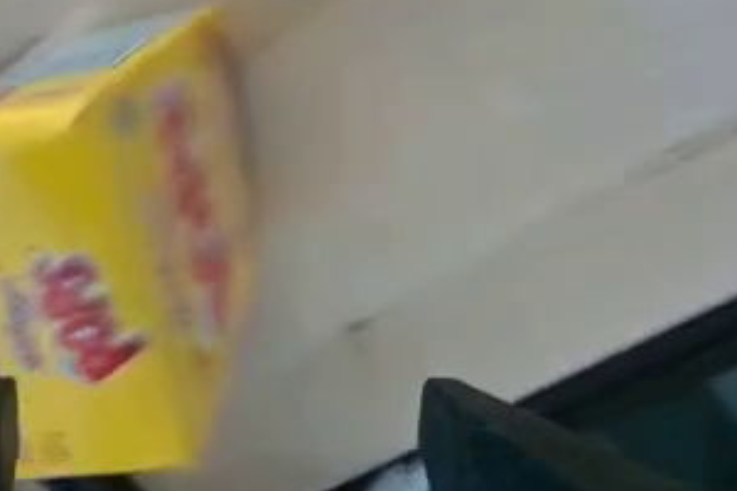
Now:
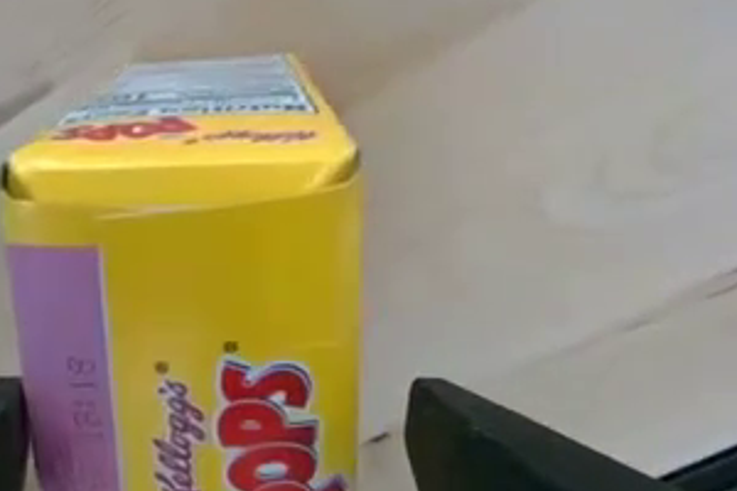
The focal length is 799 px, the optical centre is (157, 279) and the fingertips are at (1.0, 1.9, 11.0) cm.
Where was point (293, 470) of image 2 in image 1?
[100, 332]
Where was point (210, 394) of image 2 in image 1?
[29, 283]
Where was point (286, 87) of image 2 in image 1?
[130, 46]
